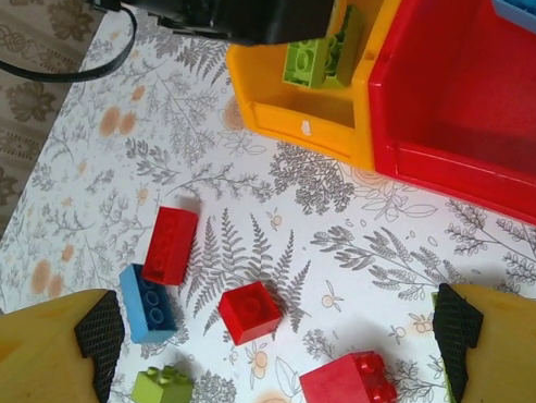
Question: Which way should a virtual pan shift the view, left or right, so that the three-stud green brick at pixel column 166, row 387 drifts toward the centre?
Answer: left

Question: Should a rope on the three-stud green brick at pixel column 166, row 387 be pulled leftwards to centre it in the frame?
Answer: no

